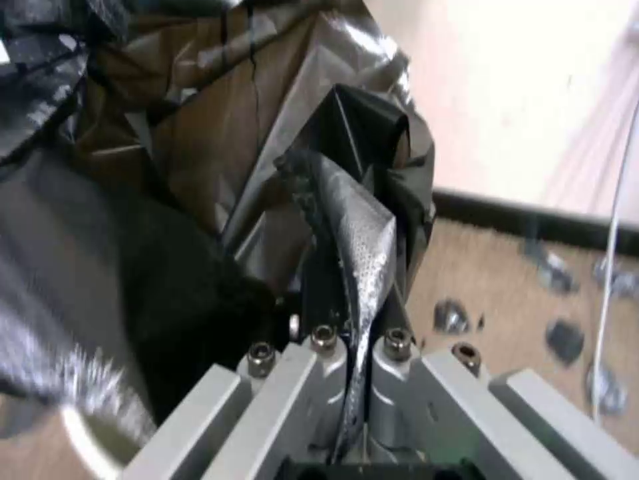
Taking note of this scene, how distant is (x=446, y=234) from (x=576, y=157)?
22.7 centimetres

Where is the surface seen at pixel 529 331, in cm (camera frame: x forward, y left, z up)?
(55.1, -35.5, -11.7)

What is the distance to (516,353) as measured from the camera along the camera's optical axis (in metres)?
0.53

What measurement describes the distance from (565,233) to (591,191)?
8.0cm

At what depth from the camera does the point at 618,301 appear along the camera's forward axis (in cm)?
57.1

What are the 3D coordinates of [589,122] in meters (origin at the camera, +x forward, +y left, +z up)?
(0.494, -0.410, 0.135)

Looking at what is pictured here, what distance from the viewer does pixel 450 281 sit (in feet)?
1.97

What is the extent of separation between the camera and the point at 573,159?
0.54 metres

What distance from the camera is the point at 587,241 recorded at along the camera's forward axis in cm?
62.2

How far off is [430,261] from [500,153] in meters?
0.19

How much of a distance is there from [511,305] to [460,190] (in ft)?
0.60

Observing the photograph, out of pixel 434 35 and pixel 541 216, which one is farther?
pixel 541 216

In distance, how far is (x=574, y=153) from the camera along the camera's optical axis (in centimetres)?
53.1

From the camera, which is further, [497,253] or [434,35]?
[497,253]

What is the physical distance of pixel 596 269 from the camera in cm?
60.1

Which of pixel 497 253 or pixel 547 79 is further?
pixel 497 253

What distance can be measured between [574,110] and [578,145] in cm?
5.7

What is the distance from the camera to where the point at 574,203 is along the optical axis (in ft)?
1.93

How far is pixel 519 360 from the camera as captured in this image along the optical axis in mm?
528

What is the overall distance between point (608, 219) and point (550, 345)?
218 mm

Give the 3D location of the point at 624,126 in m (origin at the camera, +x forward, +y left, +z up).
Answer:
(0.486, -0.454, 0.128)
